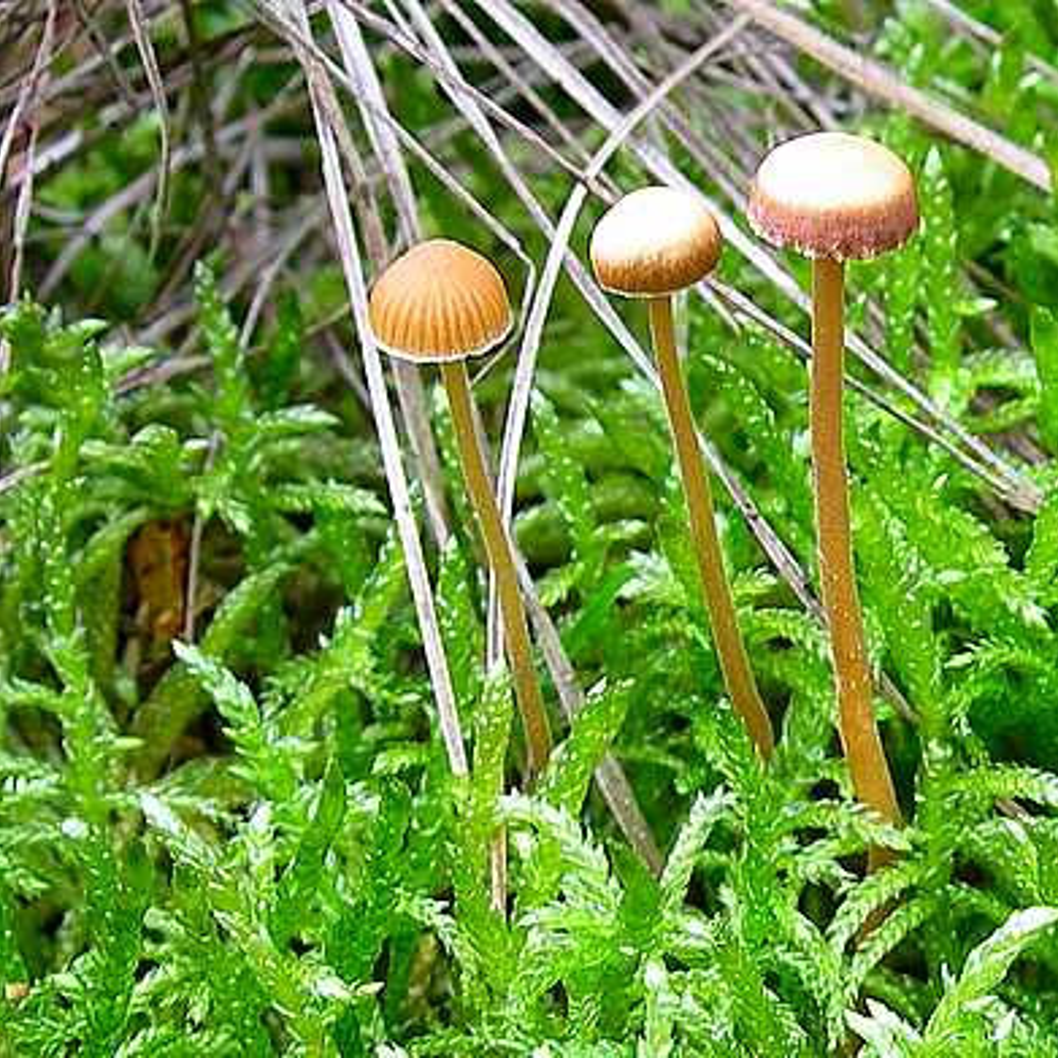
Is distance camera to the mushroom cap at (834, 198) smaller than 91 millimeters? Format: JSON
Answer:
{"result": false}
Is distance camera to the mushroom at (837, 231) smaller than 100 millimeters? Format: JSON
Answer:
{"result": false}
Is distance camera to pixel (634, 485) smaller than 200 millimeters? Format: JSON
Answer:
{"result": false}
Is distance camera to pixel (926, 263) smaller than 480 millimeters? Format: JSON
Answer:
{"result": true}
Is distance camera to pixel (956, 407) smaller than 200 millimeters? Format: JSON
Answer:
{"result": false}
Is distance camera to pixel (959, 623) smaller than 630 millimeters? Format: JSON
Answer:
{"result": true}
